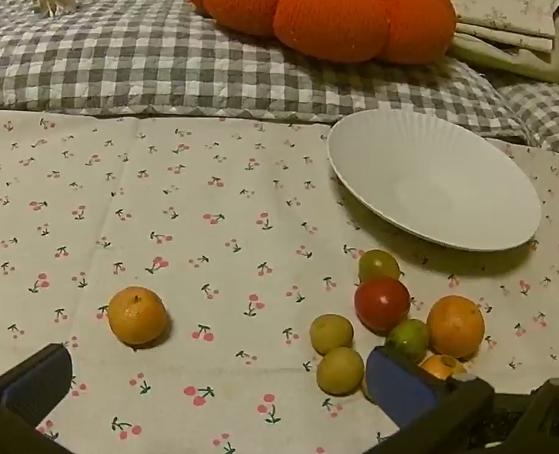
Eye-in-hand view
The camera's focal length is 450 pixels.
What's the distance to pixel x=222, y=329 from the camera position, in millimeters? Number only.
287
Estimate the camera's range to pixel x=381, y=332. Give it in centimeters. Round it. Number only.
30
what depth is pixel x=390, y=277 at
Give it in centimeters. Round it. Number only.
32
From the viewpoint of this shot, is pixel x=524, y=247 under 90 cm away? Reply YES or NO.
YES
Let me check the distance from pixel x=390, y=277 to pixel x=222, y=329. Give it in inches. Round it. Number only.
5
